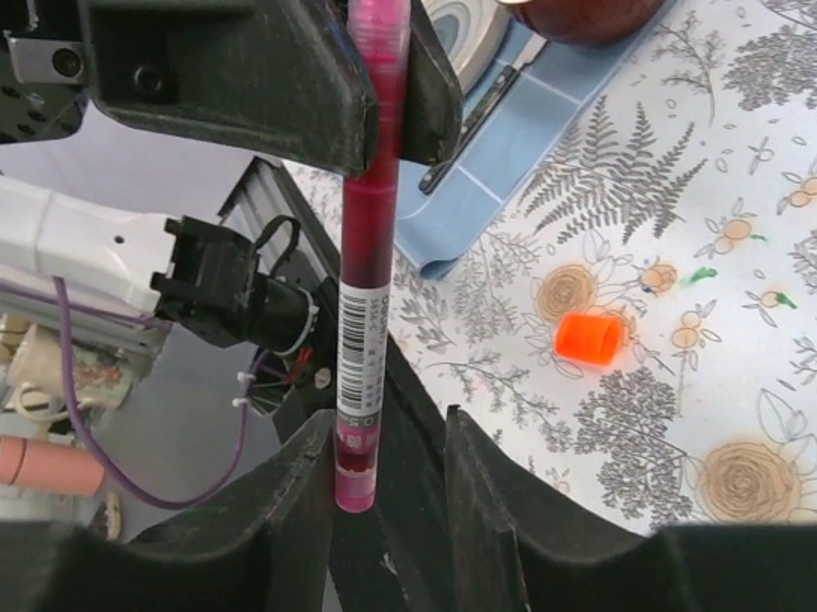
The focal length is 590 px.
### Pushed sideways the short way to the frame's border, which border does the orange cap seen at x=589, y=339 hit, left or right?
right

### If the hand sits mid-frame, which side of it, left or right, has more room to spare because of the orange cap seen at x=589, y=339?
left

